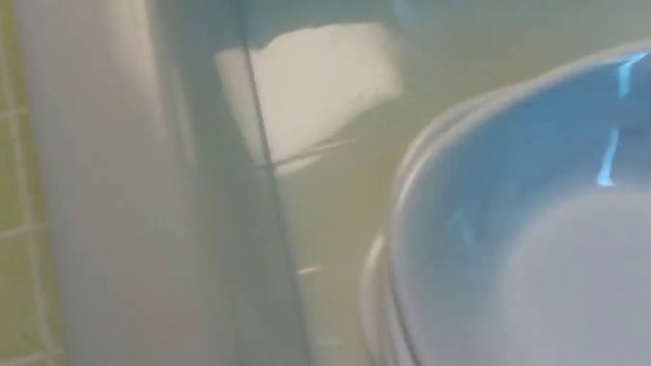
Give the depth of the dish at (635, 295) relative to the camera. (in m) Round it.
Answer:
~0.24 m
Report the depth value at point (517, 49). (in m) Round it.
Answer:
~0.33 m
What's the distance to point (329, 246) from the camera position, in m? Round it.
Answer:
~0.31 m
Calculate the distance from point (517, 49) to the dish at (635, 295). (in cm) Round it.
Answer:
~12 cm
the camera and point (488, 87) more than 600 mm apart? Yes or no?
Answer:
no
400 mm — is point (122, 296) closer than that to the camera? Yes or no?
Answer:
yes
